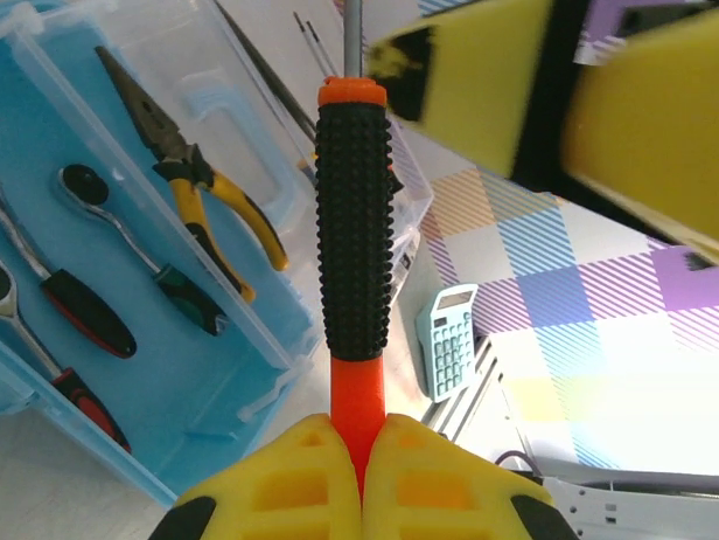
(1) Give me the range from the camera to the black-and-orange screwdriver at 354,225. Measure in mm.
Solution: 76mm
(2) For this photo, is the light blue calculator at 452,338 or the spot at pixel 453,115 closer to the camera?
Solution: The spot at pixel 453,115
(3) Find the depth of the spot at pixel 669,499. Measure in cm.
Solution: 35.8cm
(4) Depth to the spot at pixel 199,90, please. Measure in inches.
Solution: 15.3in
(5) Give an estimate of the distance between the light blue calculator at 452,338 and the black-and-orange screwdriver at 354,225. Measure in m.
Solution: 0.557m
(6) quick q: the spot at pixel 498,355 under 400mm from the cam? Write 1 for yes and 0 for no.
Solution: 0
